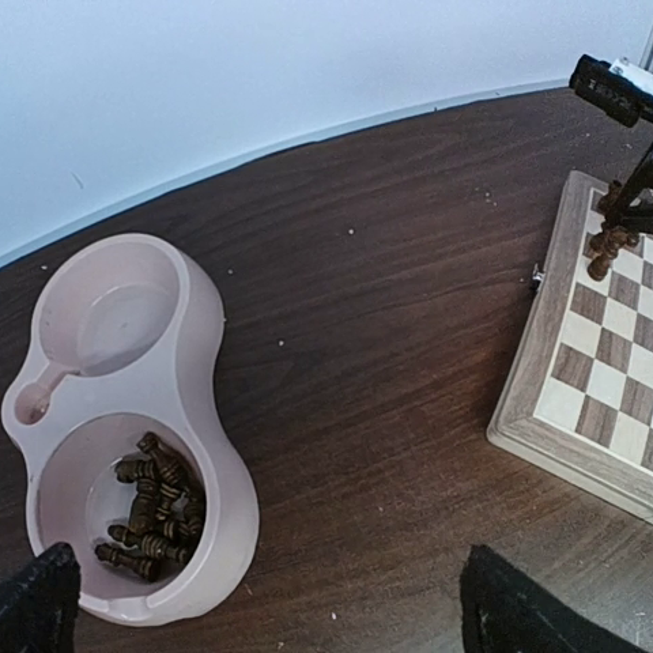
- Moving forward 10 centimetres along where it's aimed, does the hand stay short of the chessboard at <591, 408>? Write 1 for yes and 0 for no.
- 1
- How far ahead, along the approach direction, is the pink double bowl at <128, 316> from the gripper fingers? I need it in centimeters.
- 28.5 centimetres
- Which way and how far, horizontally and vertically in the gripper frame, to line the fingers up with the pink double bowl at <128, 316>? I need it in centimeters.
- left: 12.0 centimetres; down: 4.9 centimetres
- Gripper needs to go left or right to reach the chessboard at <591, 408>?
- right
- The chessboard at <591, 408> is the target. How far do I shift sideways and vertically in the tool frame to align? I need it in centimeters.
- right: 22.0 centimetres; down: 6.3 centimetres
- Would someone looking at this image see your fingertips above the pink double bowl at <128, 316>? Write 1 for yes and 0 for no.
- 0
